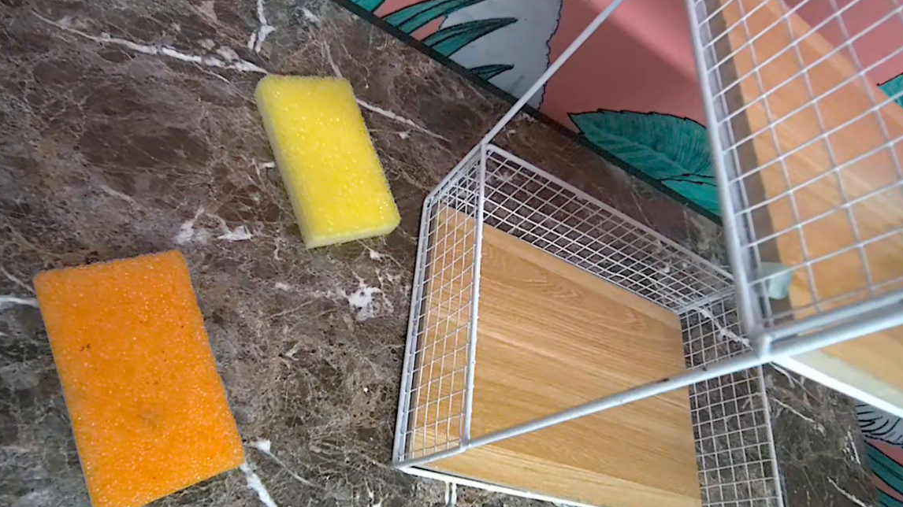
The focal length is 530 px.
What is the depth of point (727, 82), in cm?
20.0
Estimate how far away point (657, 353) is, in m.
0.503
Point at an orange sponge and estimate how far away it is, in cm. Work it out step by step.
Position in the image: (146, 400)
Opposite edges: (109, 262), (172, 492)
Size in pixels = sqrt((172 - 109)^2 + (492 - 262)^2) = 238 px
True size: about 11.5 cm
Depth = focal length * true size / size in pixels = 530 * 11.5 / 238 = 25.6 cm
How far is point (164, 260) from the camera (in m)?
0.290
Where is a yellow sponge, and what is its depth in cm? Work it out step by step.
Position in the image: (310, 111)
Opposite edges: (300, 77), (355, 238)
Size in pixels = sqrt((355 - 300)^2 + (238 - 77)^2) = 170 px
True size: about 11.7 cm
Depth = focal length * true size / size in pixels = 530 * 11.7 / 170 = 36.5 cm
